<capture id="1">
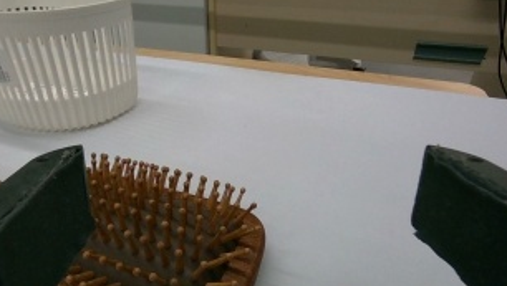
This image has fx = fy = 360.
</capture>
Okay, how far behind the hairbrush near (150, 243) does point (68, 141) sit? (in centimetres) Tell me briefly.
Roughly 11.9 centimeters.

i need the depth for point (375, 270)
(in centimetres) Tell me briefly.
Depth: 18.3 centimeters.

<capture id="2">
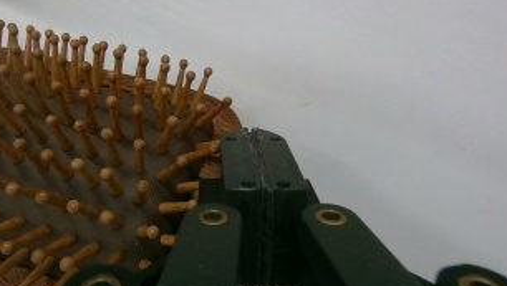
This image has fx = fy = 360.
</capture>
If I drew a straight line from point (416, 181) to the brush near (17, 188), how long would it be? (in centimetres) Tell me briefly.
It comes to 12.8 centimeters.

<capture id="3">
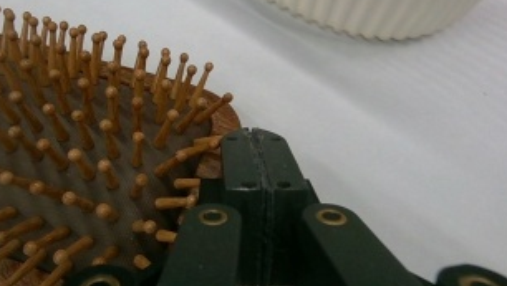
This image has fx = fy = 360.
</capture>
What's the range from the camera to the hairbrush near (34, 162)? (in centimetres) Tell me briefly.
Maybe 9.2 centimeters.

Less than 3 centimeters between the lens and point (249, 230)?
no

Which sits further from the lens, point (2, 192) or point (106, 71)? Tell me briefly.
Point (106, 71) lies farther out.

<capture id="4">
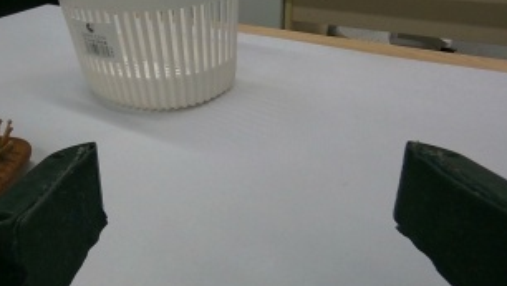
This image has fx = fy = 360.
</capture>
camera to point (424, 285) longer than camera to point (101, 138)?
no

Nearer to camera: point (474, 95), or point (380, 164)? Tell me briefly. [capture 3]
Point (380, 164), it seems.

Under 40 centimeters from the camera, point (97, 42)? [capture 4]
yes

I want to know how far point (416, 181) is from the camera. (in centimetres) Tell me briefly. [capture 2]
Close to 13.5 centimeters.

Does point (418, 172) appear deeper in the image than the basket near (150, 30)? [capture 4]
no

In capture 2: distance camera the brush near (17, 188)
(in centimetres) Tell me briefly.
Maybe 8.5 centimeters.

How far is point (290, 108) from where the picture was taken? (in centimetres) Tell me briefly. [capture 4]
It's roughly 29.5 centimeters from the lens.

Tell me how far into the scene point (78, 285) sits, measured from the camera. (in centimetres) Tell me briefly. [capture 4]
I'd estimate 15.7 centimeters.

